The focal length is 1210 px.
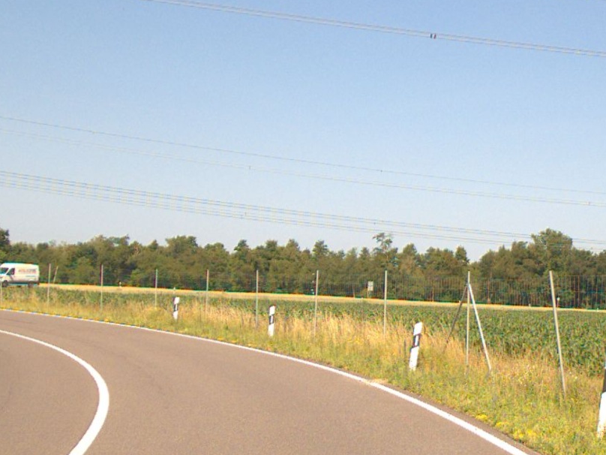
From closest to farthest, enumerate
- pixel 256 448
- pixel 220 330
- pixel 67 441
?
pixel 256 448, pixel 67 441, pixel 220 330

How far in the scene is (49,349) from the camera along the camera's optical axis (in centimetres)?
3206

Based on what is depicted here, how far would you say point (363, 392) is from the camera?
1850 cm

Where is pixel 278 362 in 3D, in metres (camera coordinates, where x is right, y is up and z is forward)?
(-0.52, -2.75, 26.08)

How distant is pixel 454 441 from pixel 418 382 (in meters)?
6.47

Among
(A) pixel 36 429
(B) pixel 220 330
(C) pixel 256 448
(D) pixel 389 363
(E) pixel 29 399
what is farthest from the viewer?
(B) pixel 220 330

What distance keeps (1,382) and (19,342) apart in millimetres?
13551

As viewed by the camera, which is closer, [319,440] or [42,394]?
[319,440]

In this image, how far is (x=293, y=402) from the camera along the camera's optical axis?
17.5 metres

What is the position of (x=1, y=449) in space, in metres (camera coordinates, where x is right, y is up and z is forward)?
(-3.11, -2.20, 12.93)

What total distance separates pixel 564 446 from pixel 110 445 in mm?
4860

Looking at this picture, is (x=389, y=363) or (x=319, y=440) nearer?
(x=319, y=440)

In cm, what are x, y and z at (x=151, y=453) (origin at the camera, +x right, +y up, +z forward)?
(-151, -216, 1233)

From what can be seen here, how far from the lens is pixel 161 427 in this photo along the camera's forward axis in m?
14.8

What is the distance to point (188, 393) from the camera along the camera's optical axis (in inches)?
756

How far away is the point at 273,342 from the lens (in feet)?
99.1

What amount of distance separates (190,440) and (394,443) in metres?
2.36

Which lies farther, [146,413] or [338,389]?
[338,389]

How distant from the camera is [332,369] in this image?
23.4 meters

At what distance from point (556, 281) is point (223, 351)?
15.0 m

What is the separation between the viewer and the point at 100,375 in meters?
23.1

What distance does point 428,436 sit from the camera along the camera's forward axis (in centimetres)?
1300

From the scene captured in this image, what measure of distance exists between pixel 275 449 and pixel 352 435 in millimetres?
1147
